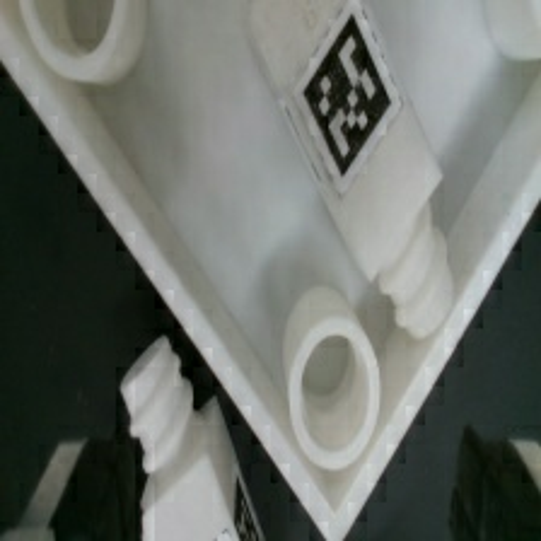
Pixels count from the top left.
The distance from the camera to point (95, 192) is 13 centimetres.
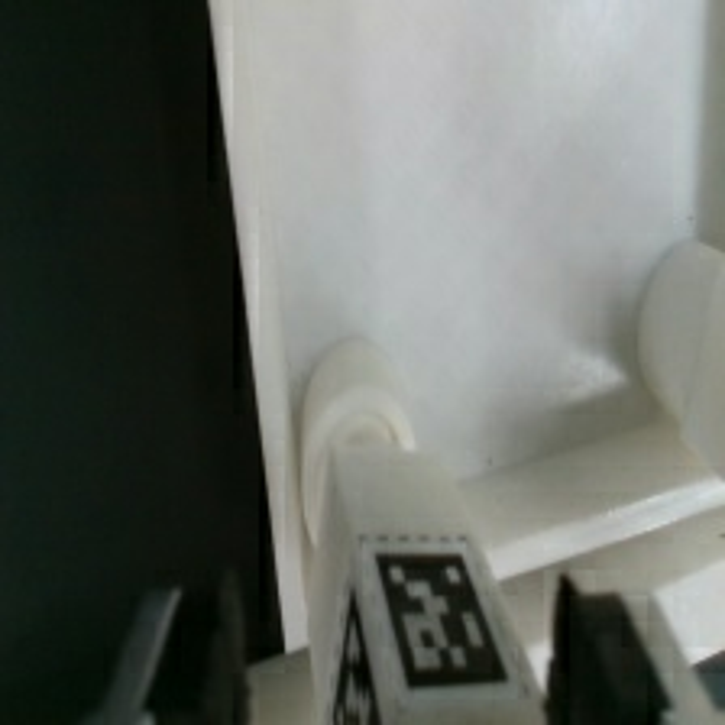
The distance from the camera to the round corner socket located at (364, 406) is 15 centimetres.
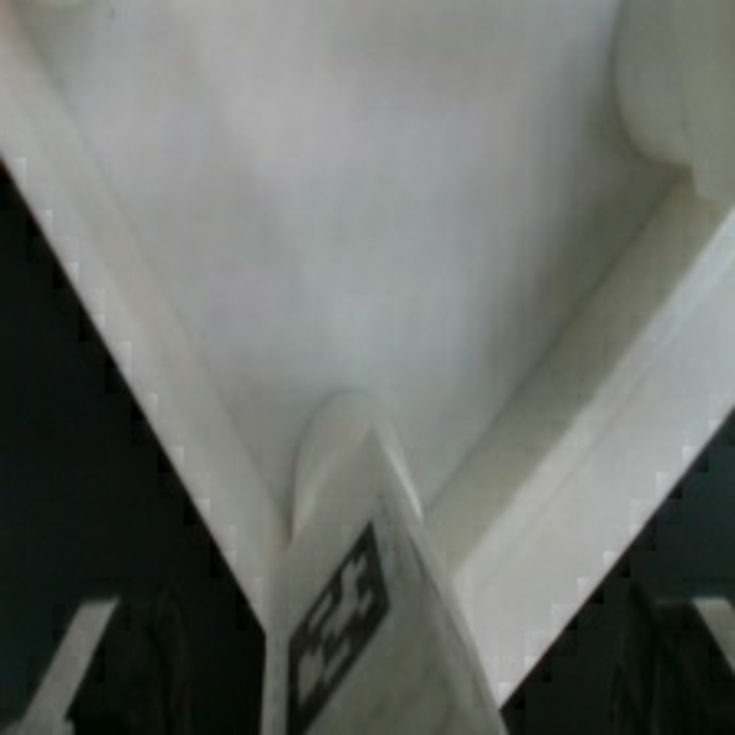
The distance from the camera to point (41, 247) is 13 centimetres.
